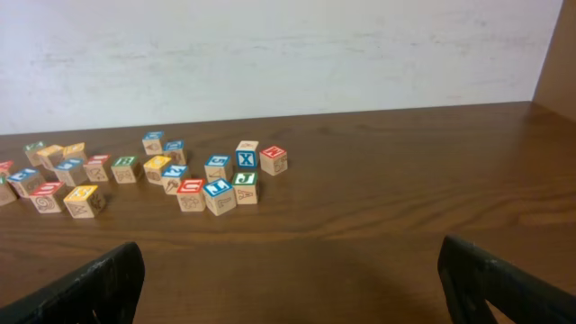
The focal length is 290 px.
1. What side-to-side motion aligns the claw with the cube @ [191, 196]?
Left 4.6 inches
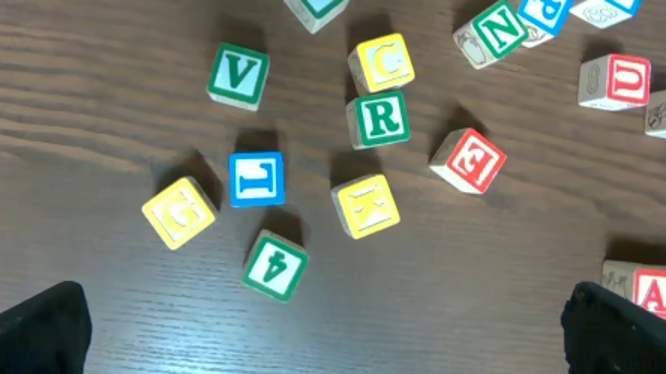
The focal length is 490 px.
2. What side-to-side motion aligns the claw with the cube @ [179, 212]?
Left 3.1 inches
